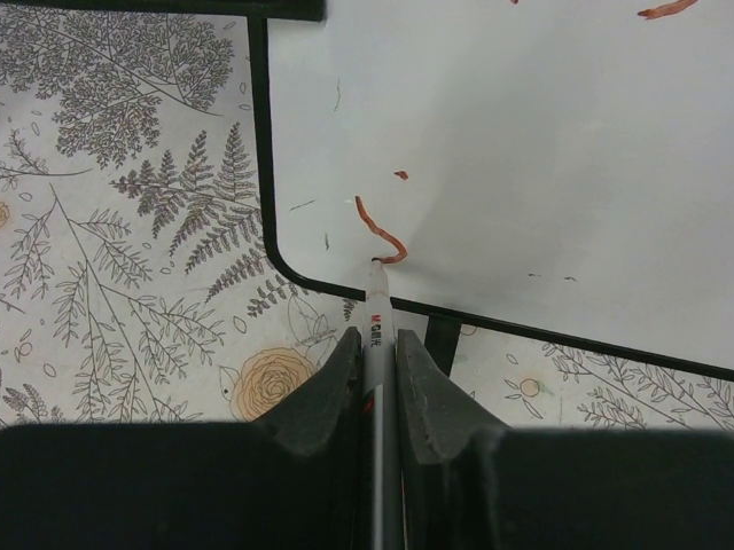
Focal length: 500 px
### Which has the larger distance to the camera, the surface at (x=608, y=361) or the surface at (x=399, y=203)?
The surface at (x=608, y=361) sits farther back.

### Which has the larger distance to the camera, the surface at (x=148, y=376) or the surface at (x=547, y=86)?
The surface at (x=148, y=376) sits farther back.

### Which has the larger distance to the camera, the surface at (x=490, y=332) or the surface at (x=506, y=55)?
The surface at (x=490, y=332) sits farther back.

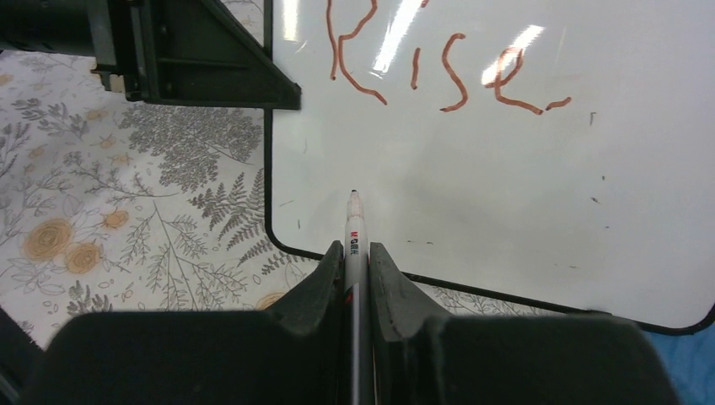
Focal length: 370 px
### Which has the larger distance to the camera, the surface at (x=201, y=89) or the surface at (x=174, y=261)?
The surface at (x=174, y=261) sits farther back.

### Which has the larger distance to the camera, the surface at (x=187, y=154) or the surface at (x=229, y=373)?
The surface at (x=187, y=154) sits farther back.

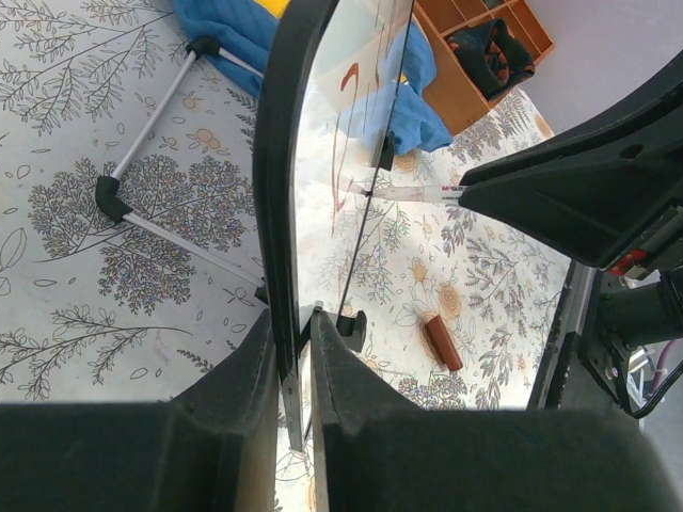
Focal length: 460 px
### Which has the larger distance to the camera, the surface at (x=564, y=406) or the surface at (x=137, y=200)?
The surface at (x=564, y=406) sits farther back.

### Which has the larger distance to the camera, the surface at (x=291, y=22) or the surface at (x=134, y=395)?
The surface at (x=134, y=395) sits farther back.

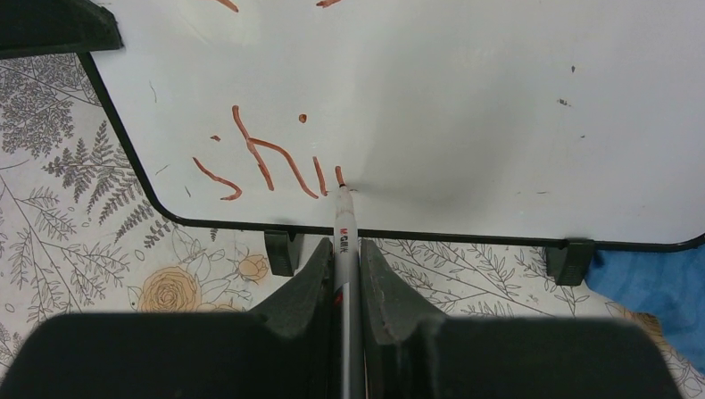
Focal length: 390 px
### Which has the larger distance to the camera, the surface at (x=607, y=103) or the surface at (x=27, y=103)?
The surface at (x=27, y=103) sits farther back.

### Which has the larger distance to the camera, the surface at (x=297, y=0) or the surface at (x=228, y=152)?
The surface at (x=228, y=152) sits farther back.

